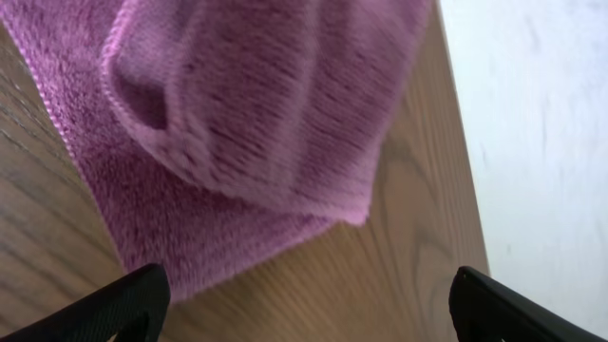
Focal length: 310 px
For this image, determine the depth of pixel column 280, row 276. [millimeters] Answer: About 197 millimeters.
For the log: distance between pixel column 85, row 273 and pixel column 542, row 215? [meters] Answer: About 0.428 meters, straight-line.
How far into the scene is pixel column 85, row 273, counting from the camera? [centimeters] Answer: 12.8 centimeters or so.
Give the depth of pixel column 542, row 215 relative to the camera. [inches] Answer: Pixel column 542, row 215 sits about 13.8 inches away.
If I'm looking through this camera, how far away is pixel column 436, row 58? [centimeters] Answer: Looks like 24.7 centimeters.
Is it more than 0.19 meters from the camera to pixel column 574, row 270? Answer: yes
